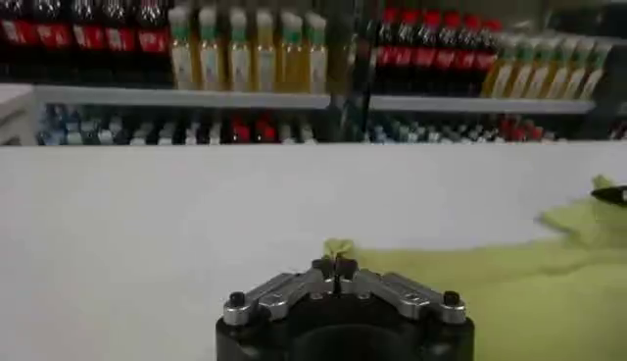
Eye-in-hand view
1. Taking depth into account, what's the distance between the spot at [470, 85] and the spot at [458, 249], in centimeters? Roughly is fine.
about 95 centimetres
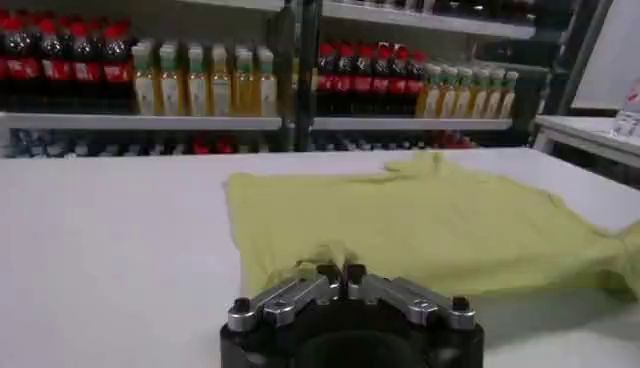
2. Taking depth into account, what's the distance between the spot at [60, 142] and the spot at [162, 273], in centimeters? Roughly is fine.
about 107 centimetres
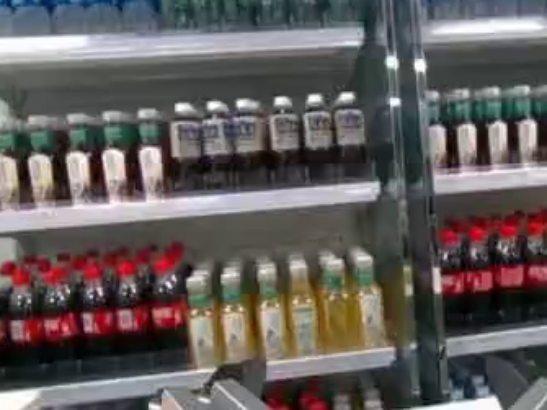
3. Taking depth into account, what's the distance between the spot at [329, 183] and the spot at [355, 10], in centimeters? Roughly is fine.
about 39 centimetres
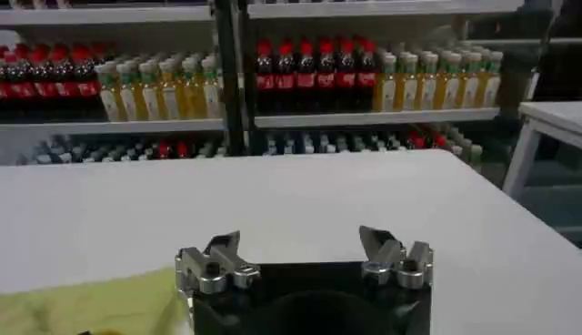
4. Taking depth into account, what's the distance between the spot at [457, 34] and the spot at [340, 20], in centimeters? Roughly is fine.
about 53 centimetres
